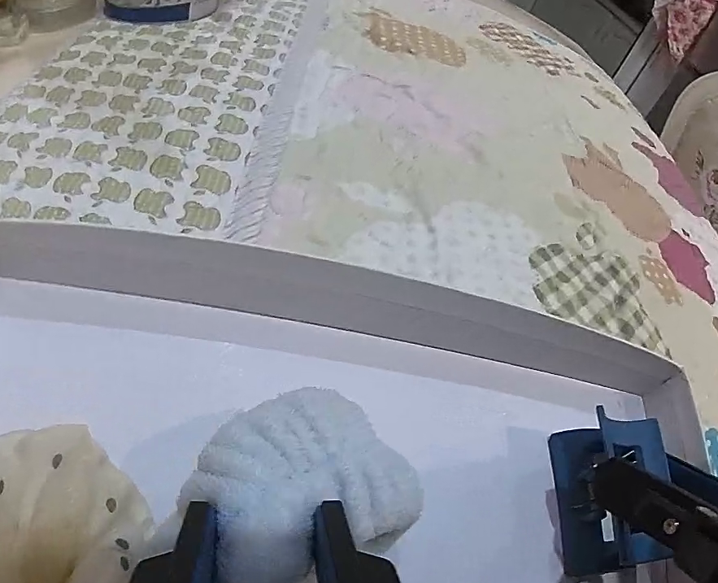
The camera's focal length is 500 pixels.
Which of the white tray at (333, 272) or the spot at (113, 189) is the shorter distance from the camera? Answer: the white tray at (333, 272)
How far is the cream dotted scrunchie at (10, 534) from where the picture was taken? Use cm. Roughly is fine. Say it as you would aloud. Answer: nine centimetres
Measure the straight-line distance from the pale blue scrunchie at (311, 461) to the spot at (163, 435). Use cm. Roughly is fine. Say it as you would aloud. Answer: six centimetres
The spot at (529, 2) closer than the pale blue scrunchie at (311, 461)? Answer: no
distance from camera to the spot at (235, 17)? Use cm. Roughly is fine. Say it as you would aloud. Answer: thirty-seven centimetres
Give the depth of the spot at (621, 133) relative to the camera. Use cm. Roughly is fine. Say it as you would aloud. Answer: forty-eight centimetres
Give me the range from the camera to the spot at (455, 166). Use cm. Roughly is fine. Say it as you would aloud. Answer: thirty-one centimetres
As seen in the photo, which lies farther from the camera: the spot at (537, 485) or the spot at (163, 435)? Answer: the spot at (537, 485)
